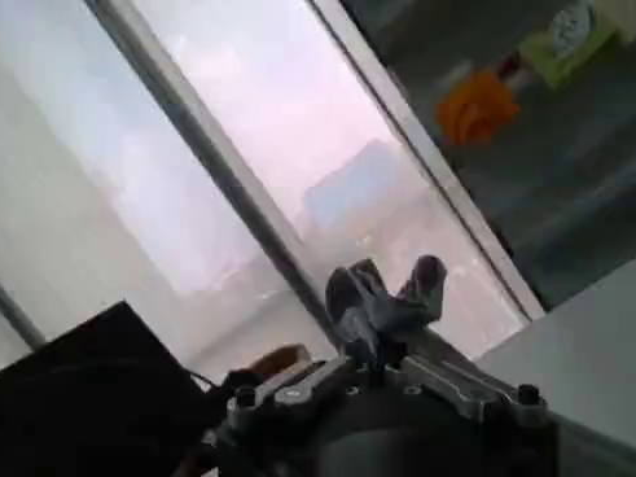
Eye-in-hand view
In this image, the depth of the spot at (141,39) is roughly 1.78 metres.
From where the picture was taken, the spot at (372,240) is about 1.77 metres away.
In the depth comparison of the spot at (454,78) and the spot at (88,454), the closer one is the spot at (88,454).
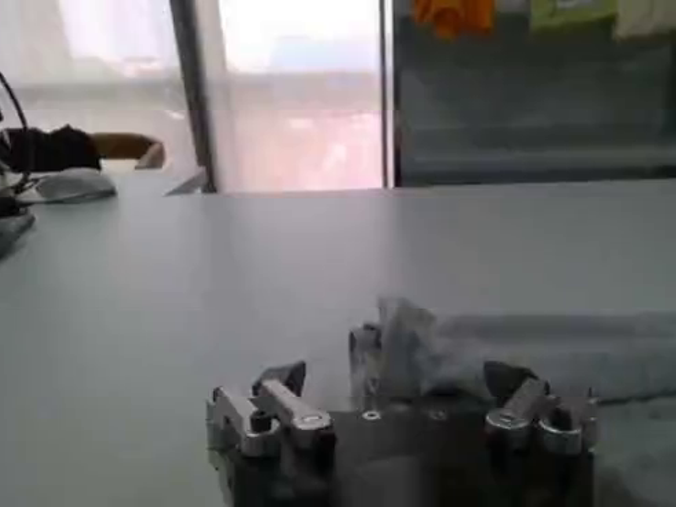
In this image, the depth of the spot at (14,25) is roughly 1.71 metres.
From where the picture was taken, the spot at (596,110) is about 1.42 metres away.
